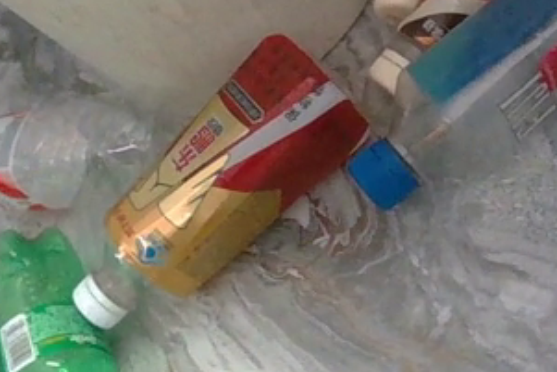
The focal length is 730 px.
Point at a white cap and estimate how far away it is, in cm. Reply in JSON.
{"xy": [91, 302], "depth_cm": 38.6}
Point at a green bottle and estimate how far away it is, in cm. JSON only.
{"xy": [54, 359], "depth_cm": 36.9}
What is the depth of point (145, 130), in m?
0.412
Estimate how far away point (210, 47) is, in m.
0.400
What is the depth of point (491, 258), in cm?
33.3
